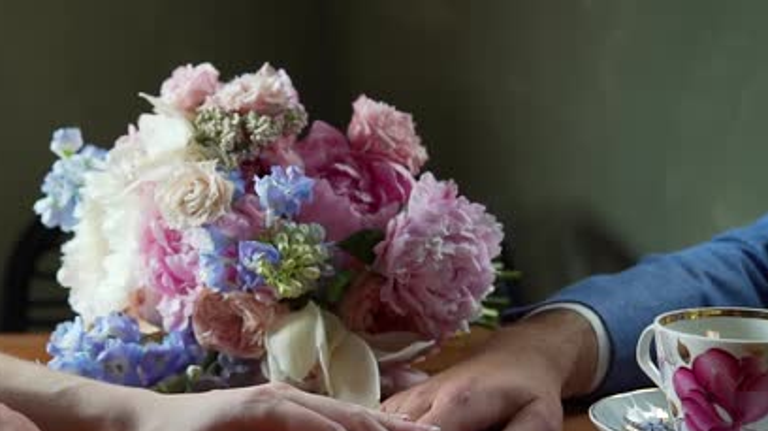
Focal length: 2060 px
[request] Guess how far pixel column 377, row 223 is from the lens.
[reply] 1.24 meters
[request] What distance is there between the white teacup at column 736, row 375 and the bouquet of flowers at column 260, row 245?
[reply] 0.29 meters
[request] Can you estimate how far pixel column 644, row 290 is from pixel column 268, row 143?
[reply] 0.27 meters
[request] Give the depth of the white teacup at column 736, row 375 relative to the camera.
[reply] 1.09 meters
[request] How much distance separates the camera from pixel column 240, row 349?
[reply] 1.23 meters
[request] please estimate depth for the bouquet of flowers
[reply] 1.20 meters
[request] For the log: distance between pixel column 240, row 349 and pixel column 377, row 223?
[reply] 0.11 meters
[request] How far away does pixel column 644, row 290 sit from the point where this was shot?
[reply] 1.32 meters
